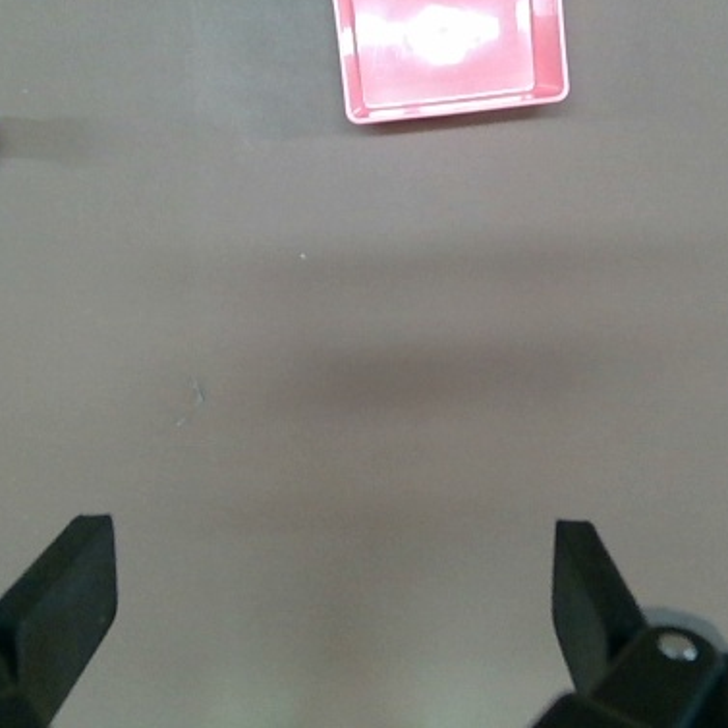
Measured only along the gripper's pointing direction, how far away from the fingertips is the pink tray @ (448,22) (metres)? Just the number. 0.398
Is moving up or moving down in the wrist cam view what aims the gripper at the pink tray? up
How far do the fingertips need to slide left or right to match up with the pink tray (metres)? right 0.056
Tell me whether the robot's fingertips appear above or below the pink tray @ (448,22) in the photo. below
